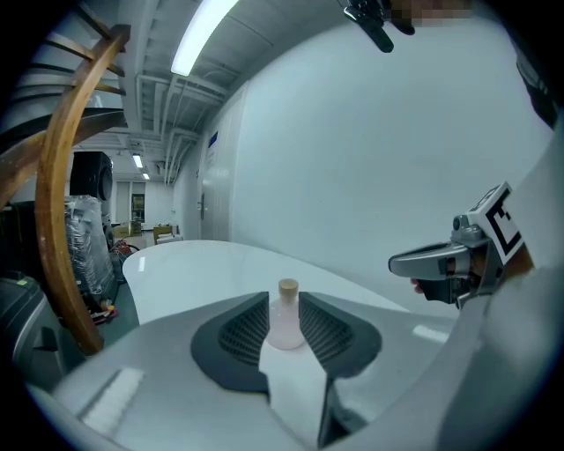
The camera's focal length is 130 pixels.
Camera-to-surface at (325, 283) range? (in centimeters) 37.2cm
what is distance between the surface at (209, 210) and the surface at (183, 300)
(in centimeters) 124.5cm
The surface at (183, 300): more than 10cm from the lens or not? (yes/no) Yes
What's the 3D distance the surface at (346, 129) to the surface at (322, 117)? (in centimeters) 12.7cm
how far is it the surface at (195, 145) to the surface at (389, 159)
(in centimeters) 276.0cm
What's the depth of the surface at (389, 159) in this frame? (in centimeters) 30.7cm
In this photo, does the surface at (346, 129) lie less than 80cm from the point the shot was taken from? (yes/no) Yes
